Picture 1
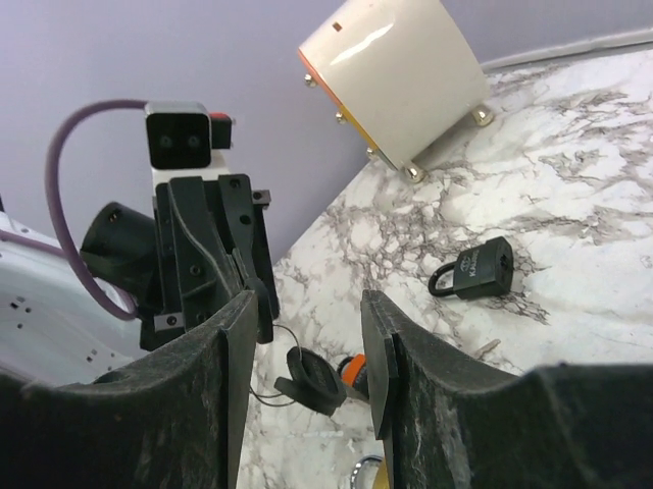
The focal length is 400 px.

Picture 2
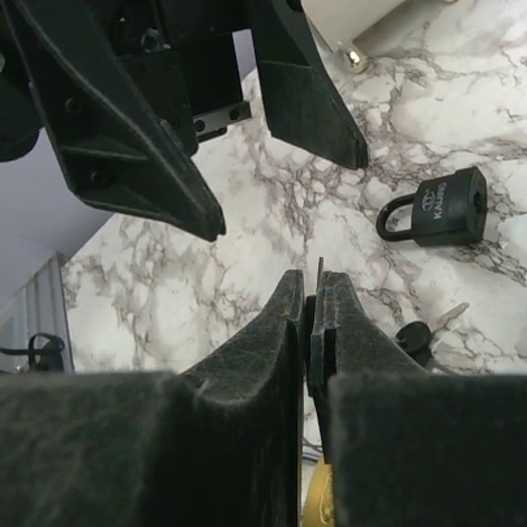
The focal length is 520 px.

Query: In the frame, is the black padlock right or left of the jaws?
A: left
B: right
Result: B
